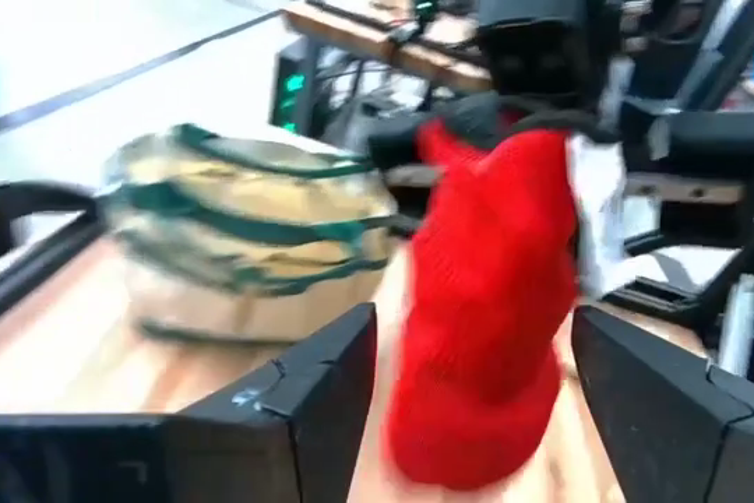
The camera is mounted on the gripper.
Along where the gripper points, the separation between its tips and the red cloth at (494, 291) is 0.022 m.
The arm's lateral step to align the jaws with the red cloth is 0.006 m right.
